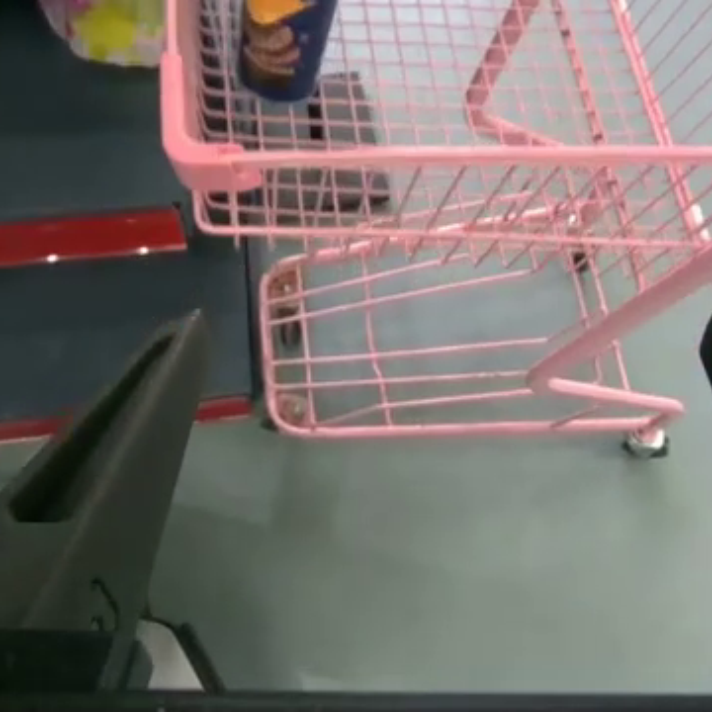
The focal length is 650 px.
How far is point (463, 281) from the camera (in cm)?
113.2
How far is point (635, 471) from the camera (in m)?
1.055
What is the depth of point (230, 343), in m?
0.955
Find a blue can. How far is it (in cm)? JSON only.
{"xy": [271, 72], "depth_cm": 47.9}
